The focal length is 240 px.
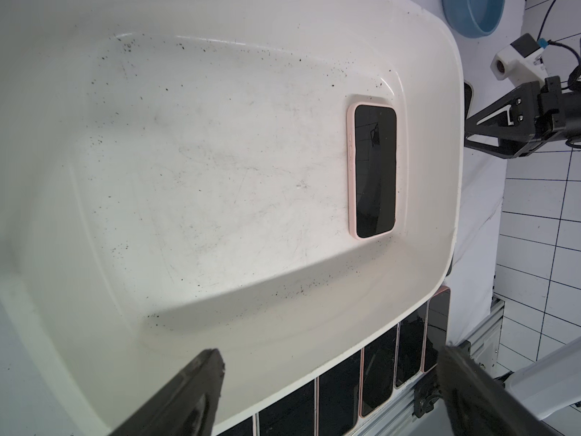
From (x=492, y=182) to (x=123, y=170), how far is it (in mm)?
615

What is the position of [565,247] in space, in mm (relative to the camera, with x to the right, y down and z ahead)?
(618, 61, 473)

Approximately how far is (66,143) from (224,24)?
5.26 inches

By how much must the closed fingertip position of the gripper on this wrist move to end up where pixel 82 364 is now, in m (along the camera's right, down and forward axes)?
(-0.118, 0.021, 0.047)

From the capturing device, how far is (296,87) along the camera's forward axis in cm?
23.5

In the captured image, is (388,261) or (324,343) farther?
(388,261)

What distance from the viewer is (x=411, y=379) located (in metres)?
0.421

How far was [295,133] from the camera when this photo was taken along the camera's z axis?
24.3 cm

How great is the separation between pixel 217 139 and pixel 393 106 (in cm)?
22.2

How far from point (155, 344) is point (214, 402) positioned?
0.472 feet

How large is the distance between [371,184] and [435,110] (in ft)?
0.353

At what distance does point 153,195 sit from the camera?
0.199 metres

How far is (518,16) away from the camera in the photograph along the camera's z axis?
42.7cm

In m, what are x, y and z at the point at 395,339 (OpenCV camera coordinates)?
(0.171, 0.183, 0.374)

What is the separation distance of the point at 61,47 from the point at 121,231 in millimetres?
110

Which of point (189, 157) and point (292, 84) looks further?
point (292, 84)

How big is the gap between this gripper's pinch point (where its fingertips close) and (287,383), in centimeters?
12.1

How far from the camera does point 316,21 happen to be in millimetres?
193

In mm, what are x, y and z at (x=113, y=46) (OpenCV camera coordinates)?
(-114, -105, 175)

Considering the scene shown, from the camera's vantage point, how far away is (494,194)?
0.479 meters

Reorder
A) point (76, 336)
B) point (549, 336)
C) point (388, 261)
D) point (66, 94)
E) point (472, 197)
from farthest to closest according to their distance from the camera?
1. point (549, 336)
2. point (472, 197)
3. point (388, 261)
4. point (66, 94)
5. point (76, 336)

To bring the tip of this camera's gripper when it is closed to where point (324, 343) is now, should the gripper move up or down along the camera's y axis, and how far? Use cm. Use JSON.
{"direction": "down", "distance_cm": 5.9}

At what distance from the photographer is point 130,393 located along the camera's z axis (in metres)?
0.165

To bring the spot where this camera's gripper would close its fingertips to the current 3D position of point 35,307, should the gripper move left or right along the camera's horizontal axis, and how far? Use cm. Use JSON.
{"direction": "left", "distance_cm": 12.1}

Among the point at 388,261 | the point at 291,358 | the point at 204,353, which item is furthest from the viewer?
the point at 388,261

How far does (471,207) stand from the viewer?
0.445 m

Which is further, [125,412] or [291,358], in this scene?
[291,358]
